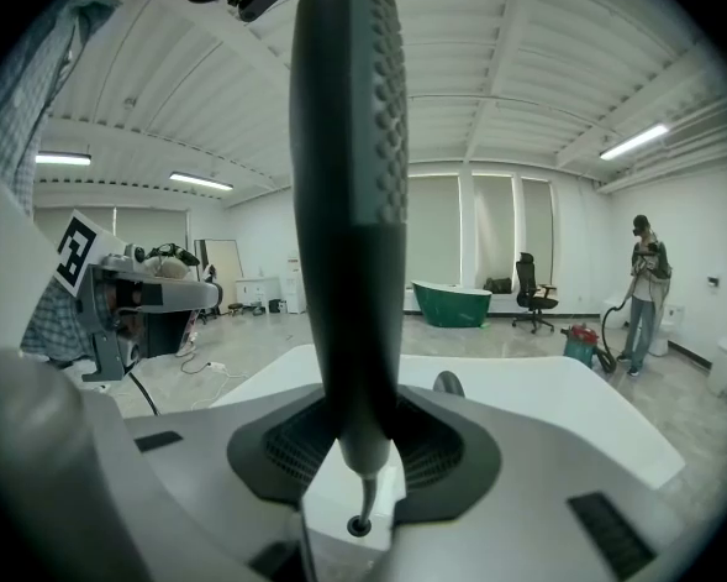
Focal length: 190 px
Calculate the distance from pixel 517,162 to pixel 499,199. Measure in metres. Roughly is fine. Just the number.
0.8
Calculate the distance from pixel 491,268 to pixel 516,384. Measure in metres. Roughly is fine. Just the number.
3.3
Calculate the distance from pixel 449,344 to pixel 354,421. Measure in metres. Roughly is fine. Just the number.
2.6
Depth-wise, which is further back, pixel 491,268 or pixel 449,344?
pixel 491,268
is the camera less than 6.7m away from pixel 499,199
Yes
Work out how far pixel 517,162 is from the camera's viewpoint. Measure in metres. Roughly is fine. Just the number.
2.4
